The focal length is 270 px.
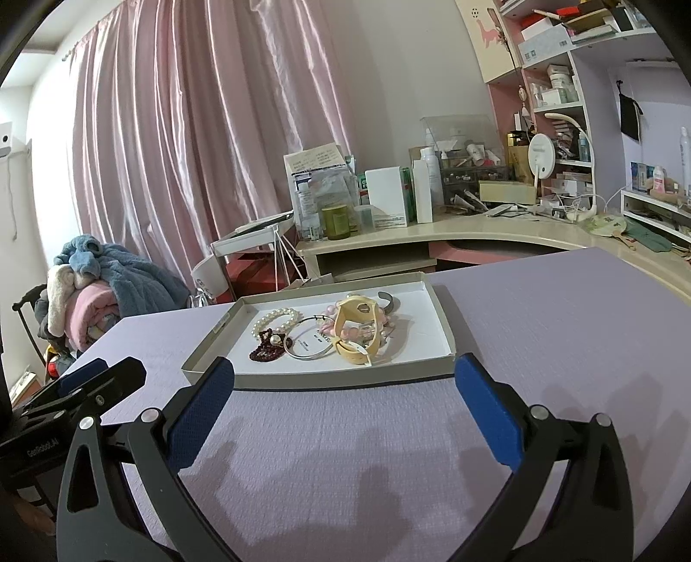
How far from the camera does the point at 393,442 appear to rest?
0.567 feet

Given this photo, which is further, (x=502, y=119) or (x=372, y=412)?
(x=502, y=119)

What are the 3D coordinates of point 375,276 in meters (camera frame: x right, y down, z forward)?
(0.095, -0.015, 0.837)

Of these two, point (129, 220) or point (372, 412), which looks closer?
point (372, 412)

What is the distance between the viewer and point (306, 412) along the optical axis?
21.7cm

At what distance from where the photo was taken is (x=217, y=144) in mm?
950

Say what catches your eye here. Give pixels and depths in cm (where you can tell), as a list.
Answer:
- lilac table (562, 346): 20.4 cm
- cluttered cream desk (497, 229): 63.2 cm
- white pearl bracelet (277, 322)
- yellow strap (359, 329): 30.3 cm
- shallow grey box lid (328, 379): 22.8 cm
- silver hoop (311, 344)

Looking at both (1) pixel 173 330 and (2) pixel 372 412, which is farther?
(1) pixel 173 330

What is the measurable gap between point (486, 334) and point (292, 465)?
23.2 cm

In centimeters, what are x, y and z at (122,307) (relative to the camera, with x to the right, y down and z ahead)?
(-85.3, 10.0, 75.6)

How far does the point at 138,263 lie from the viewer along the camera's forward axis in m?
0.959

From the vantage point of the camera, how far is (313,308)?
0.400 metres

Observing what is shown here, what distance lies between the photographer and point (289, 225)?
0.753 metres

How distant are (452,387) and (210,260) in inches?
27.03

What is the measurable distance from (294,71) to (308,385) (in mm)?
1165

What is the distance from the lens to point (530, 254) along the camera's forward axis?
579mm

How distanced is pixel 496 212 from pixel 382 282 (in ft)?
2.036

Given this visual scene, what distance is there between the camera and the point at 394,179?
2.439 feet
